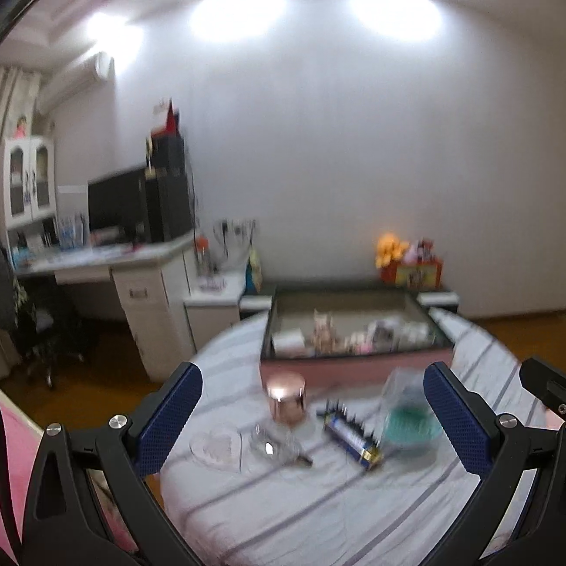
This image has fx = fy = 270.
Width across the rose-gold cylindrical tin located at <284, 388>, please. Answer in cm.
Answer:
about 4.0 cm
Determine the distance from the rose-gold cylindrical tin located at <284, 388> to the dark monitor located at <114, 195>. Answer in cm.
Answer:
about 164.9 cm
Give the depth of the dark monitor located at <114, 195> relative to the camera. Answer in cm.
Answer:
about 124.9 cm
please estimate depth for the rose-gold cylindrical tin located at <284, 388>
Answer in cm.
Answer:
about 28.8 cm
